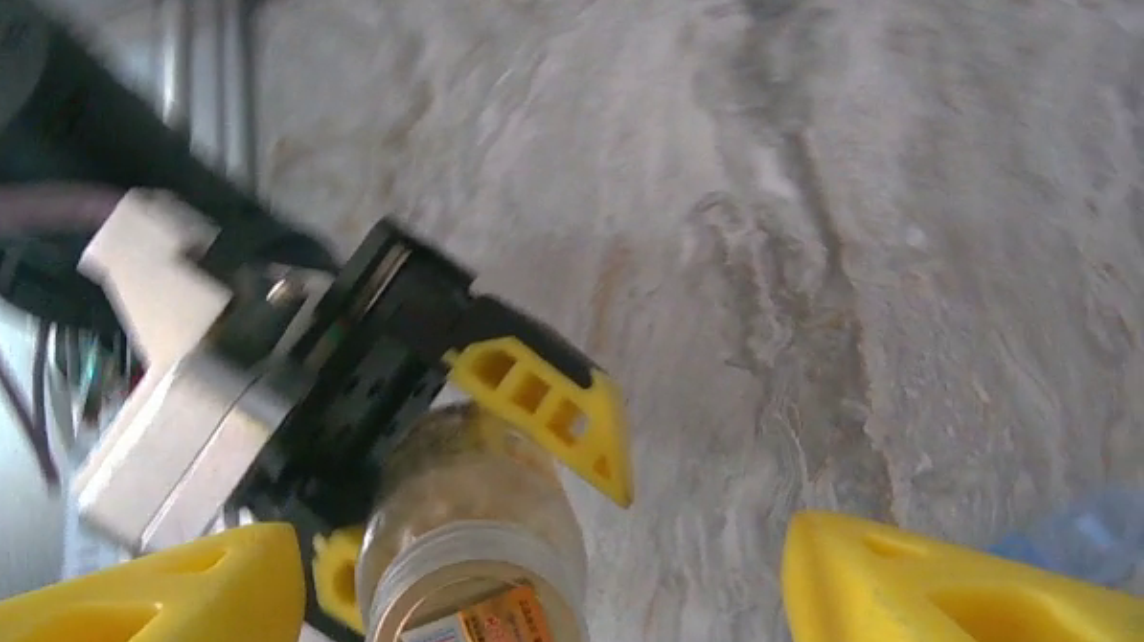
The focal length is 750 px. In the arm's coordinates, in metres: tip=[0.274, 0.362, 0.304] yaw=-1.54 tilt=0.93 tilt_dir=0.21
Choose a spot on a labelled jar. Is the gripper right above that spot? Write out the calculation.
Labelled jar: pixel (474, 550)
Where the gripper would land: (687, 617)
Error right in the image ≈ -0.021 m
Error up in the image ≈ 0.005 m
Image right, in the arm's axes = (cos(yaw), sin(yaw)) = (cos(-1.54), sin(-1.54)) = (0.031, -1.000)
Image up, in the arm's axes = (-sin(yaw), cos(yaw)) = (1.000, 0.031)
Move = error right × image right + error up × image up = -0.021 × (0.031, -1.000) + 0.005 × (1.000, 0.031) = (0.004, 0.021) m
Target = tip + move = (0.274, 0.362) + (0.004, 0.021) = (0.278, 0.383) m
Length of the move = √(0.004² + 0.021²) = 0.021 m
Lined up (within 0.02 m)? 0.021 ≥ 0.02, so no
